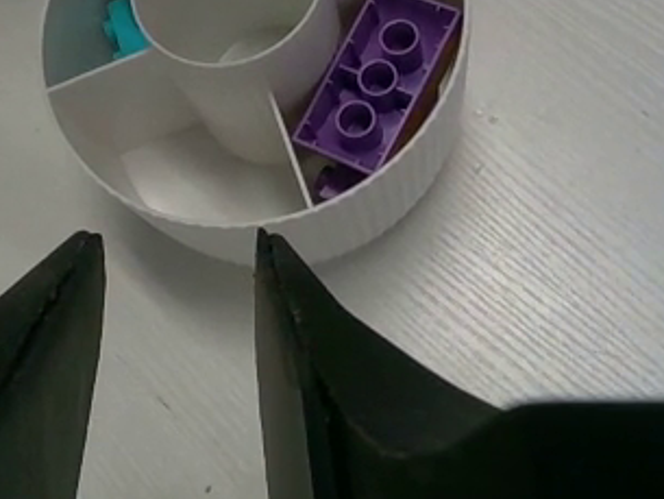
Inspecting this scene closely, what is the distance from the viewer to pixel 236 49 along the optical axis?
346 millimetres

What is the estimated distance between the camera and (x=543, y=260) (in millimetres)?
345

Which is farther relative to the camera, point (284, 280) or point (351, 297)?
point (351, 297)

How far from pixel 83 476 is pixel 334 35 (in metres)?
0.203

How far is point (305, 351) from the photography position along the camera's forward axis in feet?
0.312

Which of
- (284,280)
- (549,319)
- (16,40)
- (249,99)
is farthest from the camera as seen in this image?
(16,40)

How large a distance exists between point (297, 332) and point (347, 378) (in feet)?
0.049

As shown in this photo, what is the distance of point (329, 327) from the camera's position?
0.337 ft

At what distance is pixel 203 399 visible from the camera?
0.347m

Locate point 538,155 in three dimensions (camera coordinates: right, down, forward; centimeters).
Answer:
(8.2, -3.8, 35.5)

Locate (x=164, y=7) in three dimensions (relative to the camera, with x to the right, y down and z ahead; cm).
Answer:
(-5.8, -8.3, 28.5)

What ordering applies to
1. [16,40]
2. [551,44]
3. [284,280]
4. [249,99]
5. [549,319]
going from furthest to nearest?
[16,40] → [551,44] → [549,319] → [249,99] → [284,280]

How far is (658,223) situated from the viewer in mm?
344

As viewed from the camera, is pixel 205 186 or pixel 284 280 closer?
pixel 284 280

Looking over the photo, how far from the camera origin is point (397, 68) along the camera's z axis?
0.287 m

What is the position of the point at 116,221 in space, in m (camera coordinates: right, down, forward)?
(-0.095, -0.012, 0.368)

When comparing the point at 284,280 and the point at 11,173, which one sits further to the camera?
the point at 11,173

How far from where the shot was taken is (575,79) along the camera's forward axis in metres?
0.360

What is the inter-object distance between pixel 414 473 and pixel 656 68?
345mm

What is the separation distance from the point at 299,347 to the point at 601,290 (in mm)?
265

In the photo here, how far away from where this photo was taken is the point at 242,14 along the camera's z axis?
0.318 m

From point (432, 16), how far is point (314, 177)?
0.224 ft

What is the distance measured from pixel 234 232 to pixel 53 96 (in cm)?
8.0
